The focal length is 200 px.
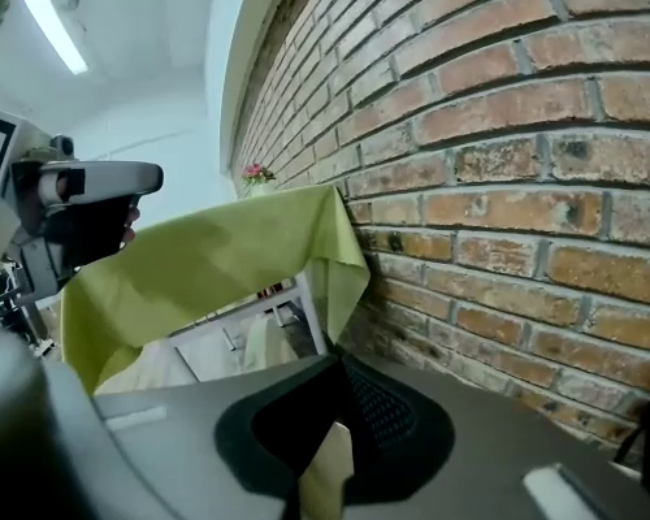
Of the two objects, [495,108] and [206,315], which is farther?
[206,315]

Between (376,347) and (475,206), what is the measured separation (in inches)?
19.09

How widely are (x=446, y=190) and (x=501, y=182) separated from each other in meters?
0.08

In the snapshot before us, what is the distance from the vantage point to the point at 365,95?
11.49 inches

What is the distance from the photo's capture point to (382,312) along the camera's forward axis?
46.6 centimetres

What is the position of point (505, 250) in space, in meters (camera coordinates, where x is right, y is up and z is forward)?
(0.224, 0.013, 0.188)

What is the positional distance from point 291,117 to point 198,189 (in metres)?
2.45

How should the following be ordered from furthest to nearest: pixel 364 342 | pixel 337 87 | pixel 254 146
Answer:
pixel 254 146, pixel 364 342, pixel 337 87

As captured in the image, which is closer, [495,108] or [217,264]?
[495,108]

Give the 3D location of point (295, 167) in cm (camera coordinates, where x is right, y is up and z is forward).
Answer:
(-10.3, 31.5, 63.1)

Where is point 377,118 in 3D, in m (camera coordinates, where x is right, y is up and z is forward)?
(0.087, 0.247, 0.292)

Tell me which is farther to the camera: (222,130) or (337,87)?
(222,130)

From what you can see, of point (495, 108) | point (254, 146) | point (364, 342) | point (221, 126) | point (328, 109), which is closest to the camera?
point (495, 108)

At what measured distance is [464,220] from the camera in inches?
8.93

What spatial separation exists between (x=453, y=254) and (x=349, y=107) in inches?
13.58

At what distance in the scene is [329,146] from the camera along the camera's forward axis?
1.432 feet

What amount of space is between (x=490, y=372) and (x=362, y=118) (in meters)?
0.52

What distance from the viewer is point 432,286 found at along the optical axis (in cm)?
31.0

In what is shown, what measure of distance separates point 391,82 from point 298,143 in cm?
38.8

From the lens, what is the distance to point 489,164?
0.572 feet

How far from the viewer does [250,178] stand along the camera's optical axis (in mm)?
630

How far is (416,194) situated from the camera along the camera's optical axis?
283 mm

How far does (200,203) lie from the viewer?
2.39m
